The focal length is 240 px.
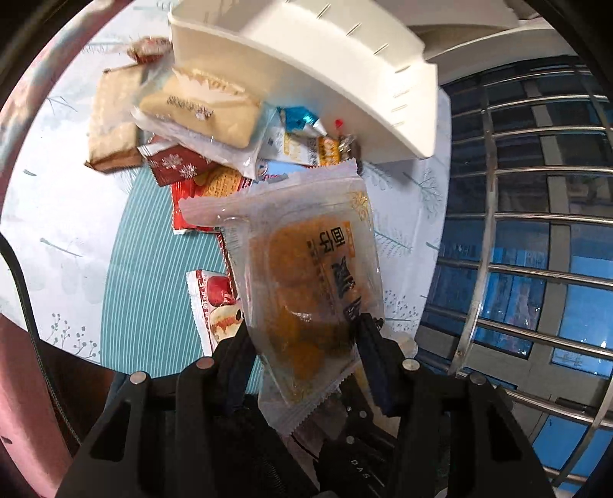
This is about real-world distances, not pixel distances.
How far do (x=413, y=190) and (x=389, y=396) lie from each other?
1.157 ft

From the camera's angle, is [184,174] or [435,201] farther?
[435,201]

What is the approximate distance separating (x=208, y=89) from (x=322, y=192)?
162mm

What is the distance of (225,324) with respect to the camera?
0.629 ft

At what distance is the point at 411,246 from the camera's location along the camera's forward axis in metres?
0.350

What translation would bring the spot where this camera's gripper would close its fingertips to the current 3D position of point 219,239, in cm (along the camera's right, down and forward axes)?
(-8.4, -5.5, 9.0)

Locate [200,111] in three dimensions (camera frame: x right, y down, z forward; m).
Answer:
(-0.078, -0.111, 0.138)

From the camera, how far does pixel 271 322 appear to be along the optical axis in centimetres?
9.1

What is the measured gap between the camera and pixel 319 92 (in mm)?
179

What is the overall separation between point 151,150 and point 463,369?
596 millimetres

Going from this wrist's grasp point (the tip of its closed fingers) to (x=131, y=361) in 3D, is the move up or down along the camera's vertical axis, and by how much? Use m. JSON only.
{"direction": "down", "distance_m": 0.073}

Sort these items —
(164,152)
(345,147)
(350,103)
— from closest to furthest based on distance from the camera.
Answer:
(164,152)
(350,103)
(345,147)

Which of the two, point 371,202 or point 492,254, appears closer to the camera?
point 371,202

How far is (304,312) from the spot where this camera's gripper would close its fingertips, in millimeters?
36

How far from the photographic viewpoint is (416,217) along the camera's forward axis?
0.350 metres

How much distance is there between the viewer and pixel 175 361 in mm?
209

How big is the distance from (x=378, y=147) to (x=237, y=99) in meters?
0.164

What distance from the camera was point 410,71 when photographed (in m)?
0.280

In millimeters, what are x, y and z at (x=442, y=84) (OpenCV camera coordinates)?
(398, -510, 452)

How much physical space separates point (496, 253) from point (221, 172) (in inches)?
20.89

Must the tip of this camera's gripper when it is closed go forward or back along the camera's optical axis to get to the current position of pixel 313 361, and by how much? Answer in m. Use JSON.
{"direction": "back", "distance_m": 0.026}

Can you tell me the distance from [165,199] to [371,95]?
12.58 inches

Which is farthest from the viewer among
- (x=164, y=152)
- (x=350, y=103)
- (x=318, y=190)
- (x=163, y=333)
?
(x=163, y=333)

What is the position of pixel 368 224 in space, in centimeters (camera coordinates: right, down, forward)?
(3.4, -1.9, 12.2)

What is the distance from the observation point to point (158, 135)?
0.131m

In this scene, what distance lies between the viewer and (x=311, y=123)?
0.188m

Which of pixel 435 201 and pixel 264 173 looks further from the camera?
pixel 435 201
